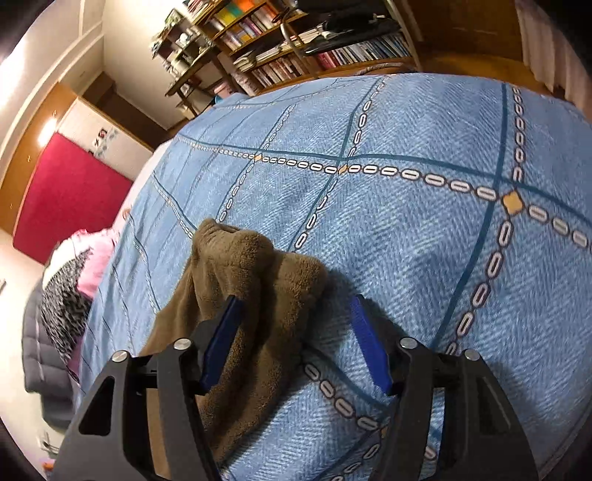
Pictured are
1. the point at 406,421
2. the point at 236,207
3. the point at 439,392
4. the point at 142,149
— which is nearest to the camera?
the point at 406,421

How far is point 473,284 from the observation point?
8.2 cm

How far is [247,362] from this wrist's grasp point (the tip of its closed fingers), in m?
0.05

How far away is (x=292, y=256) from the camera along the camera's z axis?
0.14m

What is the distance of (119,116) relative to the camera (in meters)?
3.65

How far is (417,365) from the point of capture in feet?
0.20

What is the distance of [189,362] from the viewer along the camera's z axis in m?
0.07

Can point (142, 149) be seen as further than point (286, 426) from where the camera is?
Yes

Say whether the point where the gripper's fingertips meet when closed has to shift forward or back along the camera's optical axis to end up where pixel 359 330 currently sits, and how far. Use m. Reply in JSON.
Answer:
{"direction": "back", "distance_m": 0.033}

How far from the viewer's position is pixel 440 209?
10.2cm

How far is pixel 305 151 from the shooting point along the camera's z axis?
21.1cm

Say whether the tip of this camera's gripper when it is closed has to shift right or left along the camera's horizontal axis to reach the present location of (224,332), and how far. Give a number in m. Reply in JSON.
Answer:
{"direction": "left", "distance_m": 0.031}

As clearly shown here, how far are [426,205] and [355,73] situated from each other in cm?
169.4

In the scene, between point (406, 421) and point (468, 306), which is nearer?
point (406, 421)

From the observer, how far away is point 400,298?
102 mm

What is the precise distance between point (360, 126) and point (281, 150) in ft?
0.33

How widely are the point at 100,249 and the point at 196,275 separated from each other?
1.62 meters

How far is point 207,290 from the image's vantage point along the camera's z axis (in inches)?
6.34

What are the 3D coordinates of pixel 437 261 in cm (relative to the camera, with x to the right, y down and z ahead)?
(7.1, 0.9, 9.6)

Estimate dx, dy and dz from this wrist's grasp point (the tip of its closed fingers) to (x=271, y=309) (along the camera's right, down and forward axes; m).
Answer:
(-0.015, 0.004, 0.004)

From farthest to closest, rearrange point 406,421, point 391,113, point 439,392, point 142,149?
point 142,149 > point 391,113 > point 439,392 > point 406,421

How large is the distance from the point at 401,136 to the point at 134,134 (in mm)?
4109

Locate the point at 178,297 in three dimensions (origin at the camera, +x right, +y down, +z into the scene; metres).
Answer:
(-0.114, 0.054, 0.201)

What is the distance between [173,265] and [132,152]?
12.096ft

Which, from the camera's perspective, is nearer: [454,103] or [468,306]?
[468,306]

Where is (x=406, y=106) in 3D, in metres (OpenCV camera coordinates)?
(0.088, -0.106, 0.138)

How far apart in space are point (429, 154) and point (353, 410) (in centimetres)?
15.1
